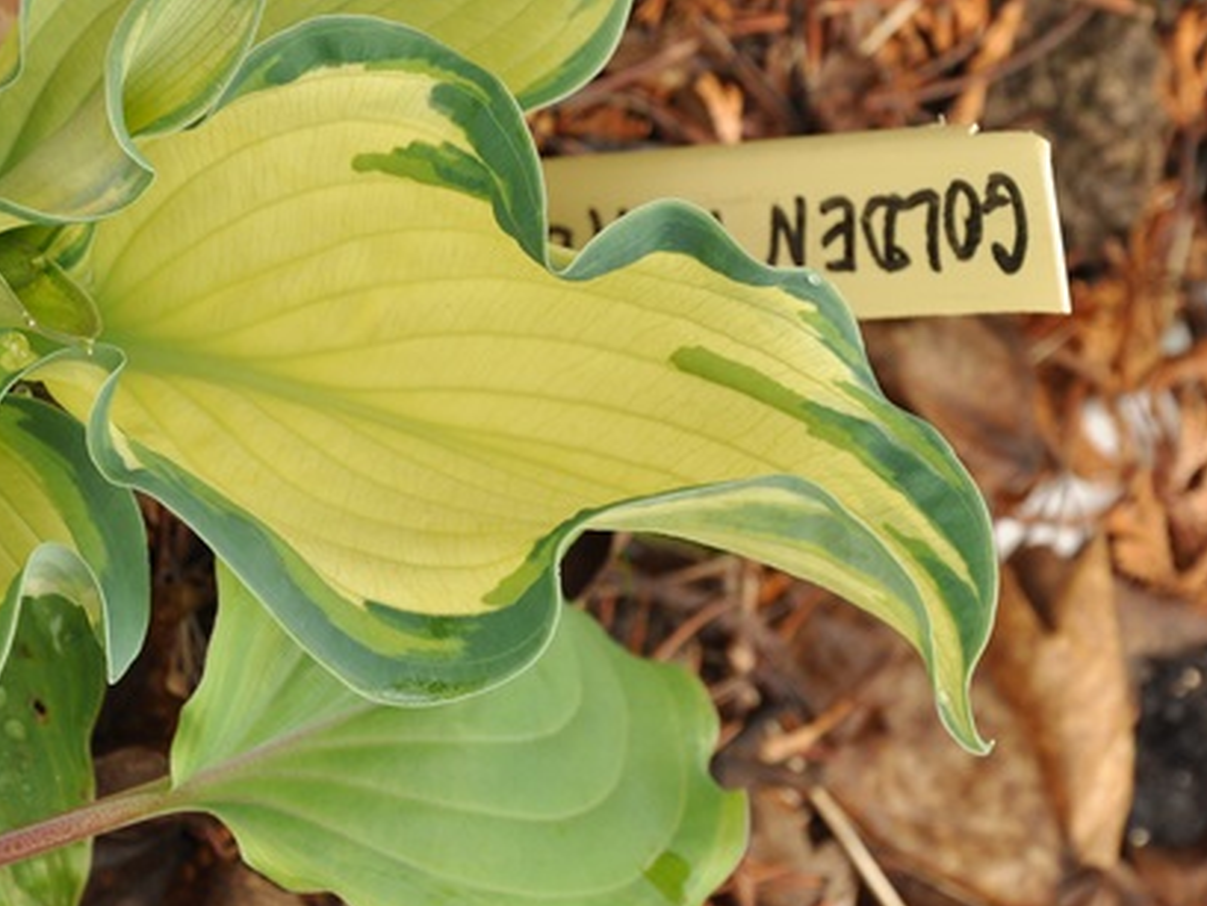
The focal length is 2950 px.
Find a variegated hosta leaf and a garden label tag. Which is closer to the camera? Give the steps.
Variegated hosta leaf: pixel (488, 385), depth ≈ 36.0 cm
Garden label tag: pixel (857, 213), depth ≈ 40.9 cm
Depths: 36.0 < 40.9
Closer to the camera: variegated hosta leaf
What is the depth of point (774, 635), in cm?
49.4
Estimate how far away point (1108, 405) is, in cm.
53.9
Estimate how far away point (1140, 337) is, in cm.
54.0
